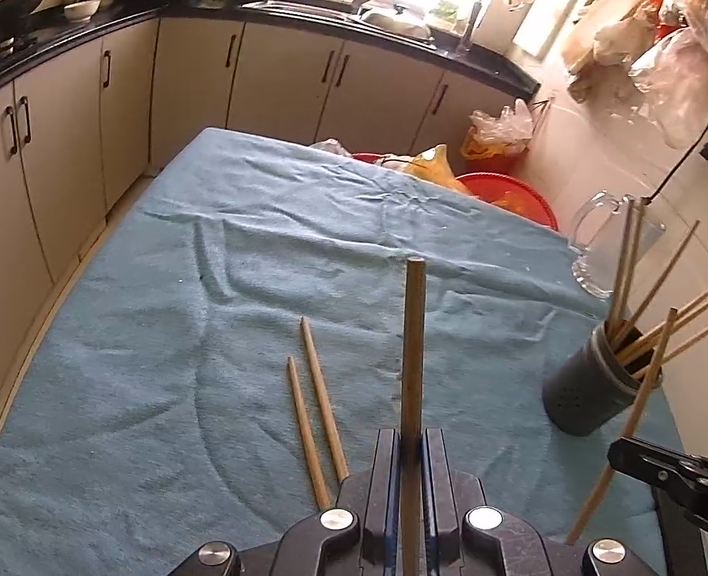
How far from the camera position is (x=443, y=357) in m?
0.36

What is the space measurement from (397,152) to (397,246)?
116.8 centimetres

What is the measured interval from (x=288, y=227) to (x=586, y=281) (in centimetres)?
43.8

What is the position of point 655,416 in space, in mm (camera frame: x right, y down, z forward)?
(381, 155, 379)

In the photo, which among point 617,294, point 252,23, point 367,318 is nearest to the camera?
point 617,294

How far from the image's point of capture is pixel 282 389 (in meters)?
0.29

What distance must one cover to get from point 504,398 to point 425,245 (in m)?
0.21

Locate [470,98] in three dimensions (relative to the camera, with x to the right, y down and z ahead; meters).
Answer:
(0.402, -0.714, 1.315)

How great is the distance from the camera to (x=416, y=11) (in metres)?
1.56

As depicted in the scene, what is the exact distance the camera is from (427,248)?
1.545ft

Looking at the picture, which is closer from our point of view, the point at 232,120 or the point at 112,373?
the point at 112,373

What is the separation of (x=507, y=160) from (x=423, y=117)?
1.186 feet

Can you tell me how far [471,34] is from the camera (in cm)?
150.5

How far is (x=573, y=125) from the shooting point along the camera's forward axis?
3.206 ft

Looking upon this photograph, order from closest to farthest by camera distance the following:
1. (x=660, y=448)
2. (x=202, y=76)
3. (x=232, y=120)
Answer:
(x=660, y=448), (x=202, y=76), (x=232, y=120)

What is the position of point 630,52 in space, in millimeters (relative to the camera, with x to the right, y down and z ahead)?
(624, -604, 664)

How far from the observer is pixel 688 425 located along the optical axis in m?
0.44

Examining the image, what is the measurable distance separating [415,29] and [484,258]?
127.9 cm

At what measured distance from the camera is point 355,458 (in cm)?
26.7

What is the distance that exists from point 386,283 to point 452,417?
6.03 inches

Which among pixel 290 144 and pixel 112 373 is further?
pixel 290 144

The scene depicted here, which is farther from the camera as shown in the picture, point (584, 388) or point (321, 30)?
point (321, 30)

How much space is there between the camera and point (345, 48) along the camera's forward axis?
4.038ft
